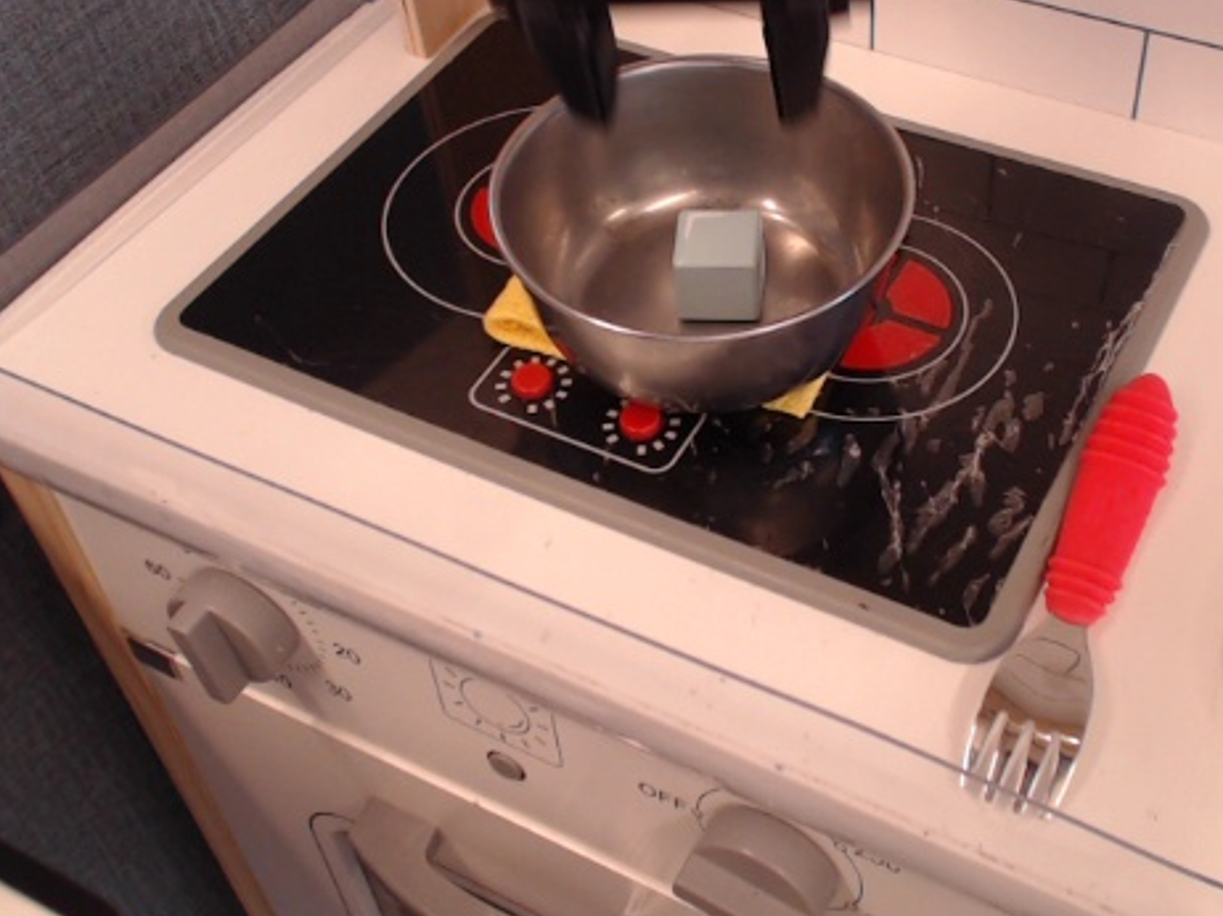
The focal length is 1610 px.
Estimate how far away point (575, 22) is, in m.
0.42
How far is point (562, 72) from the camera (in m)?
0.43
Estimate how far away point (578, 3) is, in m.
0.42
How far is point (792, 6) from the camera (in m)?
0.41
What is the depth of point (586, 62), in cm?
42.9
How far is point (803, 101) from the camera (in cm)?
44.1
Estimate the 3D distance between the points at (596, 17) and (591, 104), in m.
0.02
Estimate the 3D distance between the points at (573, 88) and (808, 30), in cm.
7.0
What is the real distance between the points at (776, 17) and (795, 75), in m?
0.02
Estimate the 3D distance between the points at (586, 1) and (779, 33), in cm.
5.2
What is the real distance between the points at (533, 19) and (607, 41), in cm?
3.9
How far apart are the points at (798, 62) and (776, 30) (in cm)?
1.3
